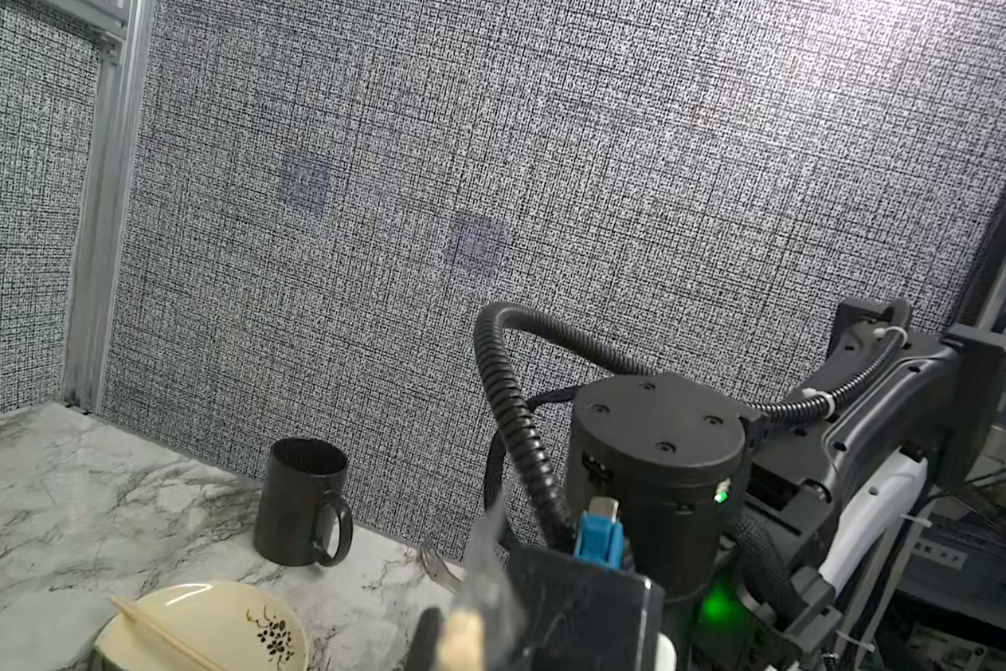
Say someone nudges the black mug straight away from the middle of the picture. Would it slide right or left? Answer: left
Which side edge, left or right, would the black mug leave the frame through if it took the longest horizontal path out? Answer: right
